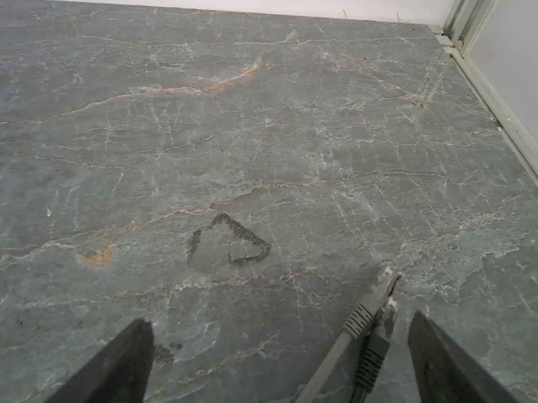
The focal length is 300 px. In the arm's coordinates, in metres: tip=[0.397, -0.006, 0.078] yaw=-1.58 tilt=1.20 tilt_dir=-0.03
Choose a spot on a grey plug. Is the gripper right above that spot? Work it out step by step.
Grey plug: at (382, 284)
Spot straight below the gripper: (272, 377)
Gap right in the picture ≈ 0.059 m
Gap up in the picture ≈ 0.039 m
Picture right, in the arm's axes = (cos(yaw), sin(yaw)) = (cos(-1.58), sin(-1.58)) = (-0.009, -1.000)
Picture up, in the arm's axes = (-sin(yaw), cos(yaw)) = (1.000, -0.009)
Move = gap right · picture right + gap up · picture up = 0.059 · (-0.009, -1.000) + 0.039 · (1.000, -0.009) = (0.038, -0.059) m
New position = tip + move = (0.397, -0.006) + (0.038, -0.059) = (0.435, -0.065) m
Distance to move = √(0.038² + (-0.059)²) = 0.070 m
Lined up (within 0.02 m)? 0.070 ≥ 0.02, so no
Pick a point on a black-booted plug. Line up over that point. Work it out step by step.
Black-booted plug: at (376, 342)
Spot straight below the gripper: (272, 377)
Gap right in the picture ≈ 0.050 m
Gap up in the picture ≈ 0.011 m
Picture right, in the arm's axes = (cos(yaw), sin(yaw)) = (cos(-1.58), sin(-1.58)) = (-0.009, -1.000)
Picture up, in the arm's axes = (-sin(yaw), cos(yaw)) = (1.000, -0.009)
Move = gap right · picture right + gap up · picture up = 0.050 · (-0.009, -1.000) + 0.011 · (1.000, -0.009) = (0.011, -0.050) m
New position = tip + move = (0.397, -0.006) + (0.011, -0.050) = (0.408, -0.056) m
Distance to move = √(0.011² + (-0.050)²) = 0.051 m
Lined up already (within 0.02 m)? 0.051 ≥ 0.02, so no
